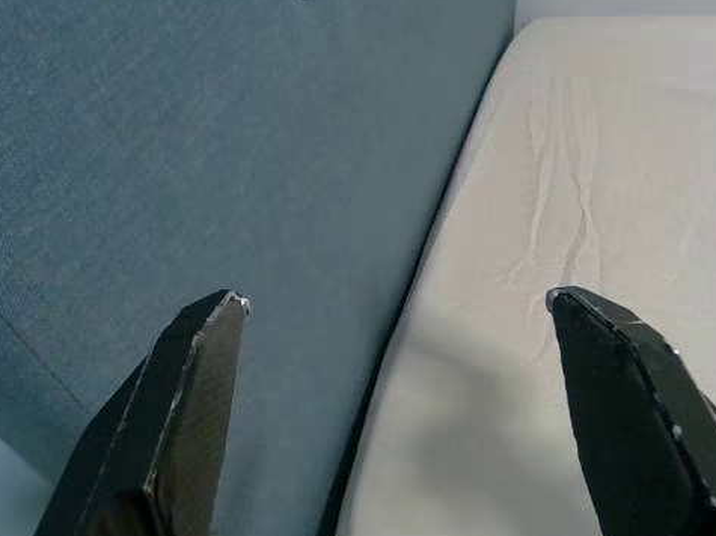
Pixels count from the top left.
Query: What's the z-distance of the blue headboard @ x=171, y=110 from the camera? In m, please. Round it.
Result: 0.22m
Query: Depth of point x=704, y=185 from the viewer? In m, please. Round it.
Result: 0.61m
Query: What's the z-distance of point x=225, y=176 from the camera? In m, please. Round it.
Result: 0.26m
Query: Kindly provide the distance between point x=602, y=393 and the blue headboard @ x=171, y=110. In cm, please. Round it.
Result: 18cm
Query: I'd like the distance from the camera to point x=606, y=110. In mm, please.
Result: 727mm
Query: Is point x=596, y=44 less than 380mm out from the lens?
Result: no
